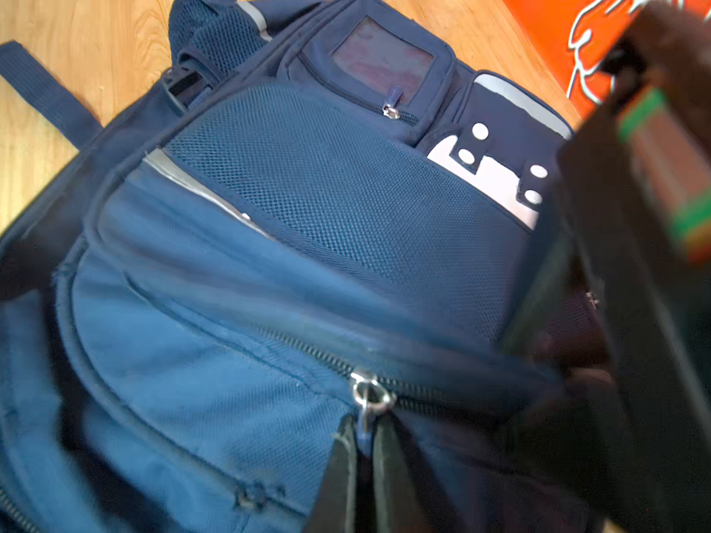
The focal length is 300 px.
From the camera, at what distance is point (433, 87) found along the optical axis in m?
0.25

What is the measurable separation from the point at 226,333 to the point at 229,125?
0.314 ft

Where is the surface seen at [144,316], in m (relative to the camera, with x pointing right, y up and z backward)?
(-0.077, -0.017, -0.113)

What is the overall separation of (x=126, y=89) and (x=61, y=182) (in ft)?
0.37

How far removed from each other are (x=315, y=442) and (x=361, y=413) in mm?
25

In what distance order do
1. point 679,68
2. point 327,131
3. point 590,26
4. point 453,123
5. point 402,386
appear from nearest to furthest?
point 679,68
point 402,386
point 327,131
point 453,123
point 590,26

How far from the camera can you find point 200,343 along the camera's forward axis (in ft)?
0.36

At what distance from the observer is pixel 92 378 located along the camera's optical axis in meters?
0.11

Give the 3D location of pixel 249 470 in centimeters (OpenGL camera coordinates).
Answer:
(-3.6, -6.5, -10.5)

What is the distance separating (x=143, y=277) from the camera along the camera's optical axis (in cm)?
10.8

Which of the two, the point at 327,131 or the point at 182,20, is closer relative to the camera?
the point at 327,131

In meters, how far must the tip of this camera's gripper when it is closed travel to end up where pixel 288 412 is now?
0.03

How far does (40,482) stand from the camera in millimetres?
105

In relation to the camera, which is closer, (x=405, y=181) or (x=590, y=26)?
(x=405, y=181)

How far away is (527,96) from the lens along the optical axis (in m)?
0.27

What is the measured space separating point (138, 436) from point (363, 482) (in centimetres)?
7.8

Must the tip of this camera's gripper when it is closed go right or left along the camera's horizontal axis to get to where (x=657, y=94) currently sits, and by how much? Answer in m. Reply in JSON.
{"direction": "right", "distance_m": 0.057}

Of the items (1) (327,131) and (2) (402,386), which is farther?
(1) (327,131)

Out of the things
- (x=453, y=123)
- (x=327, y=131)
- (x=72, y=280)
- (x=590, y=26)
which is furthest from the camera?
(x=590, y=26)

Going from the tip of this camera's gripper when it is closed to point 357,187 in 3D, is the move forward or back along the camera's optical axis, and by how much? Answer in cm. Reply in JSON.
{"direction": "forward", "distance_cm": 4.5}

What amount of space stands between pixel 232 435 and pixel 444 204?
0.13m

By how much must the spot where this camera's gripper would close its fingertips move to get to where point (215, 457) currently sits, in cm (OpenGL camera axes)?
(-5.0, -1.4, -1.0)

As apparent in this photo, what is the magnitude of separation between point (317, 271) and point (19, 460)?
4.57 inches

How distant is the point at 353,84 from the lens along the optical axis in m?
0.23

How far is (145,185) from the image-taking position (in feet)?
0.40

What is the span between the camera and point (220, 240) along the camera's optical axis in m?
0.11

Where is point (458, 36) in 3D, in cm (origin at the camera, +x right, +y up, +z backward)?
(15.2, 31.8, -42.4)
